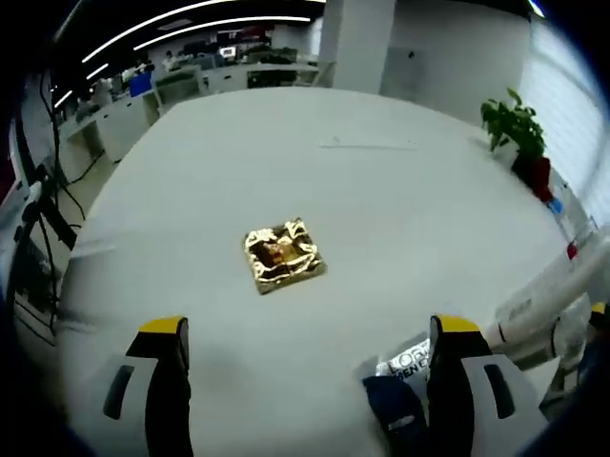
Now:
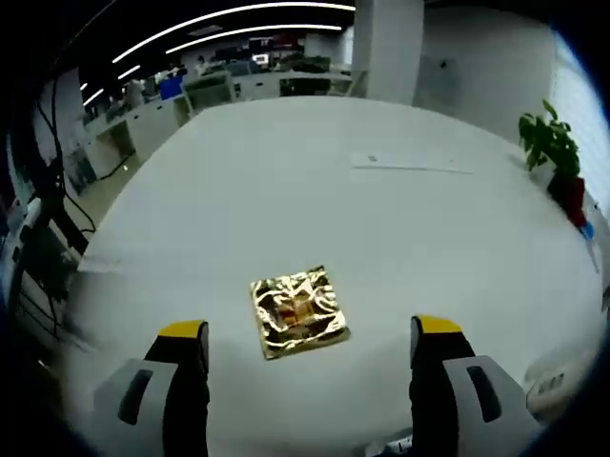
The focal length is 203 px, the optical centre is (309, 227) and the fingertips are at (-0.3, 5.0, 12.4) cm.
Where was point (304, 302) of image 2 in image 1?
[287, 245]
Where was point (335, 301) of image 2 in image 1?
[312, 244]
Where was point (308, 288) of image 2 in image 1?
[289, 234]
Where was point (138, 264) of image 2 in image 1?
[131, 240]
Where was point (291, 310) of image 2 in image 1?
[277, 252]
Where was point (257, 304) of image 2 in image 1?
[249, 250]
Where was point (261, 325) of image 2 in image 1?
[253, 266]
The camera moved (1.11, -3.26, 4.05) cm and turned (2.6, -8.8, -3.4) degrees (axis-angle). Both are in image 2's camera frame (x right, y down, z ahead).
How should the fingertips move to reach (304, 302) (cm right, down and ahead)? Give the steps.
Same point in image 1: (287, 245)
Lens distortion: too large to triangulate
Estimated depth: about 15.0 cm
Right of the camera: about -0.4 cm
Down from the camera: about 5.9 cm
From the fingertips = (right, down, depth) - fingertips = (-0.4, 5.9, 15.0) - (-0.3, 5.0, 12.4) = (-0.1, 0.9, 2.6) cm
Would closing now pinch that exact spot? no
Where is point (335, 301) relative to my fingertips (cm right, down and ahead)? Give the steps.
Same point in image 1: (312, 244)
Lens distortion: too large to triangulate
Estimated depth: about 15.1 cm
Right of the camera: about 2.1 cm
Down from the camera: about 5.9 cm
From the fingertips = (right, down, depth) - fingertips = (2.1, 5.9, 15.1) - (-0.3, 5.0, 12.4) = (2.4, 0.9, 2.7) cm
Would closing now pinch that exact spot? no
